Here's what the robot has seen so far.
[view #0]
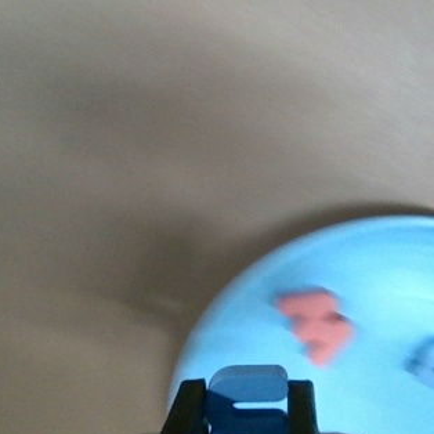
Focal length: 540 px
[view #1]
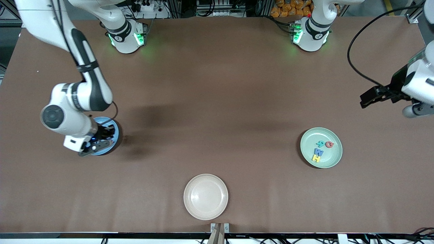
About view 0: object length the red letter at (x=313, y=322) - 34 mm.
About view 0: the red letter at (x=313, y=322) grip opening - 23 mm.
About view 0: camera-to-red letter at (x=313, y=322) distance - 235 mm.
